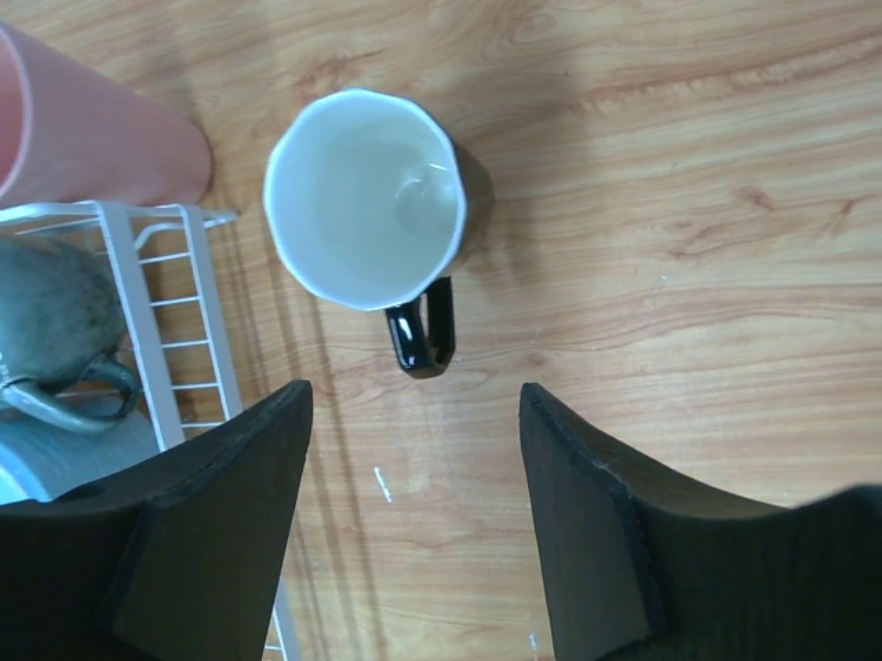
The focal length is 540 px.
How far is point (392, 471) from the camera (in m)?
0.36
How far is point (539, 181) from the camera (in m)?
0.29
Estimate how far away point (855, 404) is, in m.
0.27
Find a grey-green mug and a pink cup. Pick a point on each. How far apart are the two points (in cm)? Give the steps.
Grey-green mug: at (62, 322), depth ≈ 28.1 cm
Pink cup: at (80, 138), depth ≈ 24.3 cm
Offset in the image plane ≈ 9.1 cm
Depth offset = 28.1 - 24.3 = 3.8 cm
Total distance = sqrt(offset in the image plane^2 + depth offset^2) = sqrt(9.1^2 + 3.8^2) = 9.9 cm
